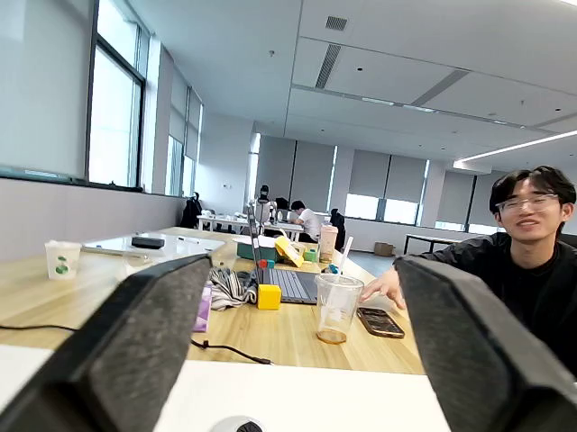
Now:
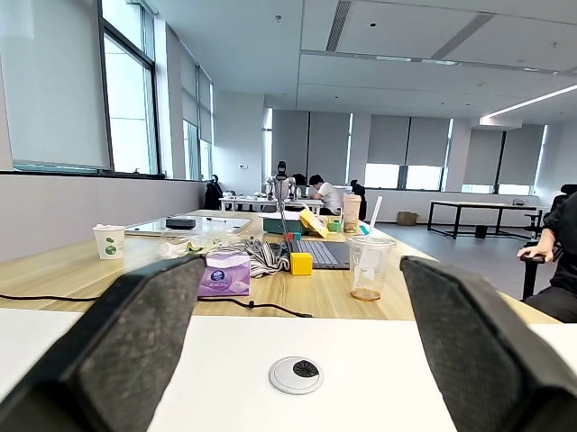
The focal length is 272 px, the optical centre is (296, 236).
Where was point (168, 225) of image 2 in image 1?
[134, 243]
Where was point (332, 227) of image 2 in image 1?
[307, 256]
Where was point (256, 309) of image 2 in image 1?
[210, 350]
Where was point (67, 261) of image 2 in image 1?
[11, 278]
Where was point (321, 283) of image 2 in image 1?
[287, 319]
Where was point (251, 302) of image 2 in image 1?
[205, 342]
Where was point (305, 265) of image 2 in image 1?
[272, 300]
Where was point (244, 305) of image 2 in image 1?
[198, 344]
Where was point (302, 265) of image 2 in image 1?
[269, 298]
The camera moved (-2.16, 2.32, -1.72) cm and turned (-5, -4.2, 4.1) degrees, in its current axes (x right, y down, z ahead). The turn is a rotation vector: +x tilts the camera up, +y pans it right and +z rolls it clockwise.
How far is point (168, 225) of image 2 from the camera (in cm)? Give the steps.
Match in image 1: (134, 243)
Lens distortion: small
Without the rotation = (134, 243) rotated by (5, 4.2, -4.1) degrees = (160, 230)
Shift in x = 160 - 168 = -8 px, too small to triangulate
Estimated depth: about 112.4 cm
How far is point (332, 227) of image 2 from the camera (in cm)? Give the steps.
Match in image 1: (307, 256)
Lens distortion: small
Without the rotation = (307, 256) rotated by (5, 4.2, -4.1) degrees = (328, 231)
Shift in x = 328 - 332 = -4 px, too small to triangulate
Estimated depth: about 125.0 cm
